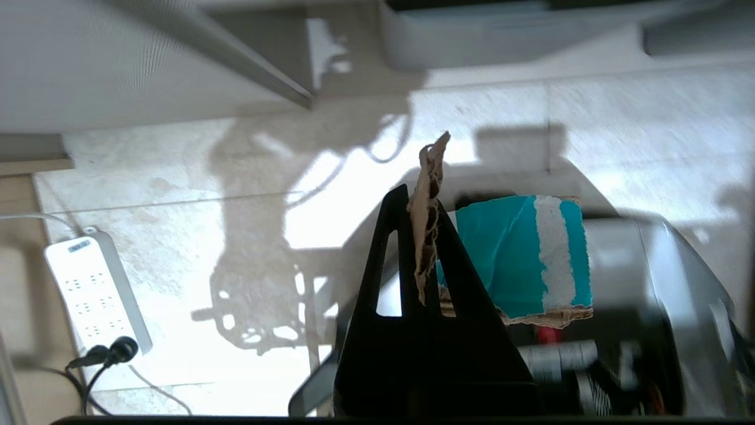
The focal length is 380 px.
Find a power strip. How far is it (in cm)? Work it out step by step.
Location: (106, 317)
Opposite edges: (67, 308), (130, 285)
Span in pixels = √((130 - 67)² + (308 - 285)²) = 67 px
Actual span ≈ 11.4 cm
Distance = focal length · actual span / span in pixels = 380 · 11.4 / 67 = 64.7 cm
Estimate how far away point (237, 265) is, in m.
0.699
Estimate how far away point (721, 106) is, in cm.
63.8
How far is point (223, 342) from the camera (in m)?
0.752
